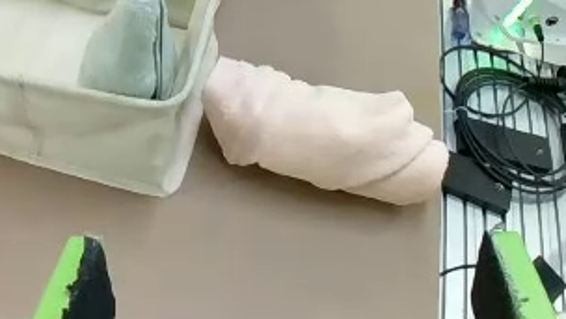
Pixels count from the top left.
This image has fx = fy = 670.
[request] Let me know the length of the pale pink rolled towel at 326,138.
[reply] 9.2in
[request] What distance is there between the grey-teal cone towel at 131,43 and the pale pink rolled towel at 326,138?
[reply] 7.9in
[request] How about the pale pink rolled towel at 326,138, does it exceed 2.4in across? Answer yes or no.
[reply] Yes
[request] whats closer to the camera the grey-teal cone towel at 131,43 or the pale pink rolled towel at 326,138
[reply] The grey-teal cone towel
